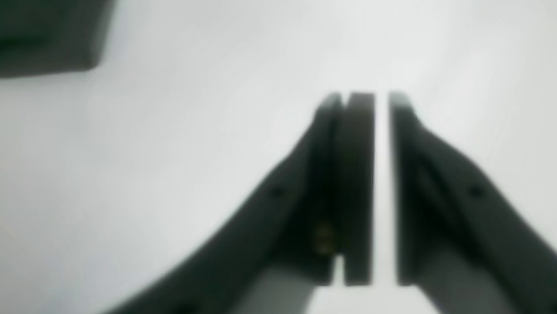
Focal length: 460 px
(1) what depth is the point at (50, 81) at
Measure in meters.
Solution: 0.434 m
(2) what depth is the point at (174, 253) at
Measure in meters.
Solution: 0.374 m
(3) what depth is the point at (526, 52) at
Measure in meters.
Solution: 0.334 m
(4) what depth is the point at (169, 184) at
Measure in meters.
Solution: 0.388 m
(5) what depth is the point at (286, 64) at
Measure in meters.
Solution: 0.386 m
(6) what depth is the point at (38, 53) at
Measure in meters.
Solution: 0.427 m
